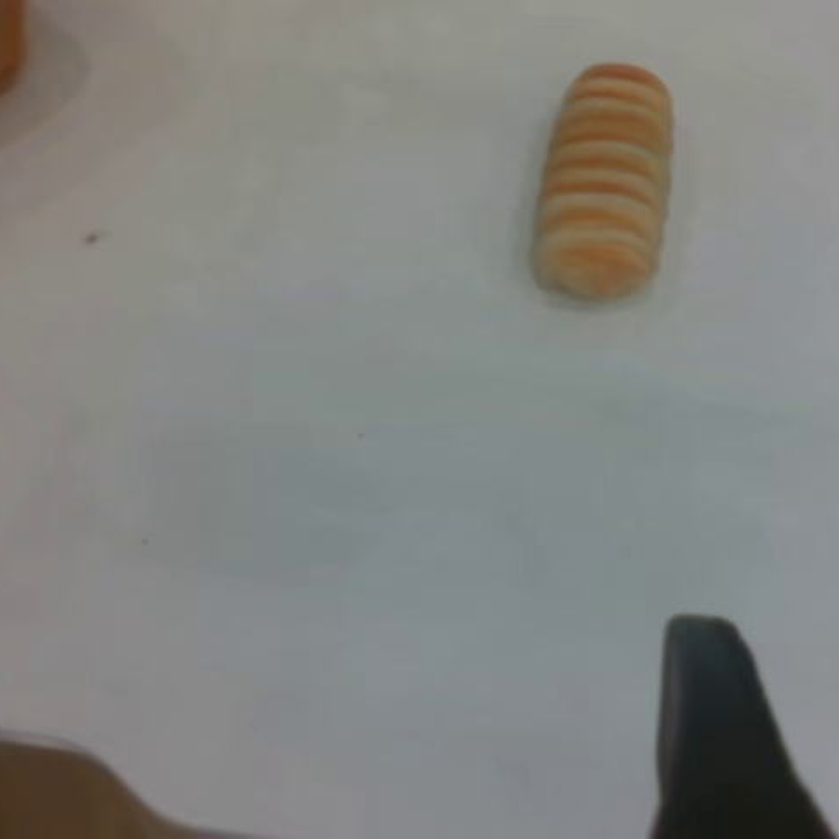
I'd like to know the width of the striped crust at <607, 175>.
Options: 3.1 cm | 6.1 cm
6.1 cm

